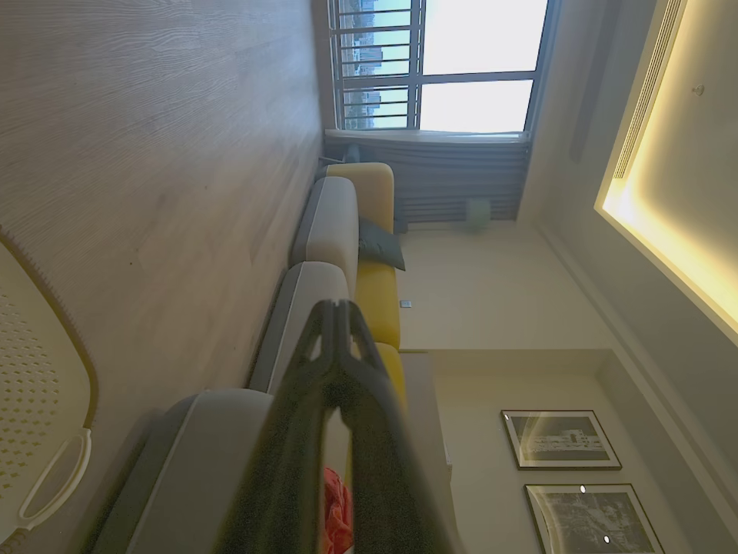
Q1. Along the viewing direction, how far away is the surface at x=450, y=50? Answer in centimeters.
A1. I'd estimate 395.2 cm.

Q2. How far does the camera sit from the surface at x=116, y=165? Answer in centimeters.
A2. I'd estimate 70.8 cm.

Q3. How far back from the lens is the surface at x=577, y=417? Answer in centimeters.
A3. About 292.0 cm.

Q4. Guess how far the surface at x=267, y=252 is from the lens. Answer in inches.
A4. It's about 69.1 in away.

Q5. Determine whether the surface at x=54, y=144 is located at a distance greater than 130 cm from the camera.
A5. no

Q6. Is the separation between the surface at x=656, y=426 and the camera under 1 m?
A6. no

